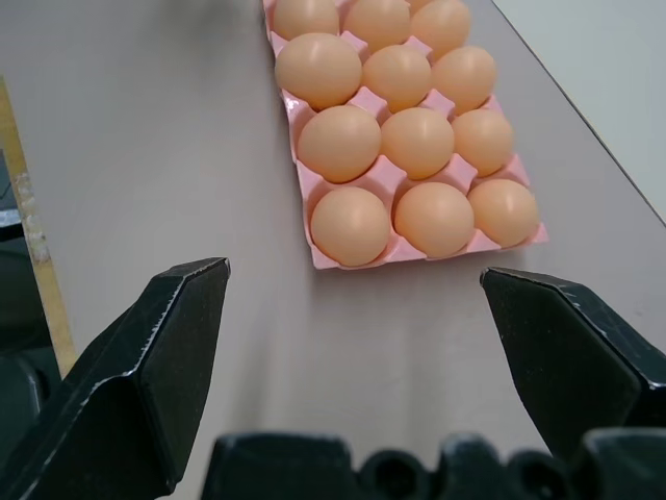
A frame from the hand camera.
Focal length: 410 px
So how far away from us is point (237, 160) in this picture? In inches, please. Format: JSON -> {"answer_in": 9.4}
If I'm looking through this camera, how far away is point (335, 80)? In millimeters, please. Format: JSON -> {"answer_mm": 225}
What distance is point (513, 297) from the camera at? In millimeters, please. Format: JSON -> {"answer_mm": 90}
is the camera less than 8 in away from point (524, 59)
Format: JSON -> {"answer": false}
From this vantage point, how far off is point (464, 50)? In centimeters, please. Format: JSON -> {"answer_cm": 25.4}
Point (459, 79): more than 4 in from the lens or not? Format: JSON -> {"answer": true}
